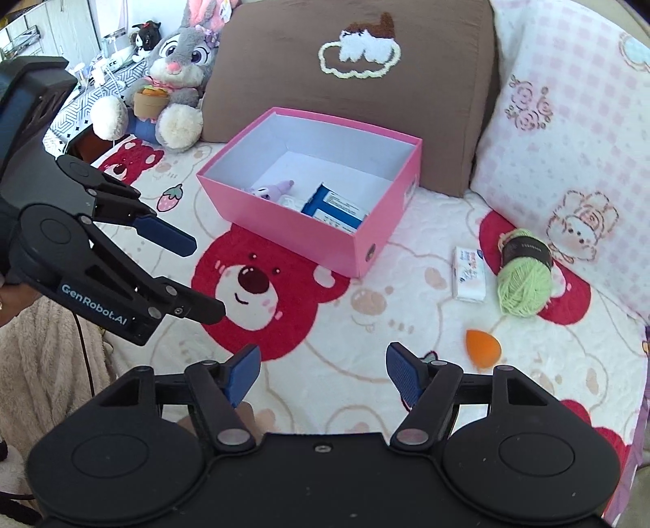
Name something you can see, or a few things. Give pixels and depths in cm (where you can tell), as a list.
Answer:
- brown pillow [353,73]: 39.4 cm
- grey rabbit plush [175,77]: 55.4 cm
- fleecy sleeve [44,365]
- sponge [483,345]: 31.5 cm

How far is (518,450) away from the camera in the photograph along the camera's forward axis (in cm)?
4.6

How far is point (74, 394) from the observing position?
10.80 inches

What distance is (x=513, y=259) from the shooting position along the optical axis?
1.092ft

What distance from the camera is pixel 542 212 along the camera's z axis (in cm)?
35.6

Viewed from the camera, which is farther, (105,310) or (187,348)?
(187,348)

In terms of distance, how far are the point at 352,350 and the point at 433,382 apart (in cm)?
28.7

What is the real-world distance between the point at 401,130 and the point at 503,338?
0.33 m

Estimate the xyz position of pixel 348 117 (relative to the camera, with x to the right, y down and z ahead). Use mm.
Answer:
(43, -269, 443)

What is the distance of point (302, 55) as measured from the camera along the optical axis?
429mm

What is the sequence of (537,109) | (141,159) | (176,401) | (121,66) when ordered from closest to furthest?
1. (176,401)
2. (537,109)
3. (141,159)
4. (121,66)

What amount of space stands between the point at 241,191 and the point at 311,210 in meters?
0.10

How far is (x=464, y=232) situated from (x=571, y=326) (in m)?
0.22

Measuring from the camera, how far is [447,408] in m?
0.07

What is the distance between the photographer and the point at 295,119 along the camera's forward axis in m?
0.49

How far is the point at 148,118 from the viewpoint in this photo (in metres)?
0.60

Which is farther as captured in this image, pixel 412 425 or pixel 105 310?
pixel 105 310

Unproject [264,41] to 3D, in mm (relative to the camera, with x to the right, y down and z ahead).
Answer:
(-116, -485, 460)
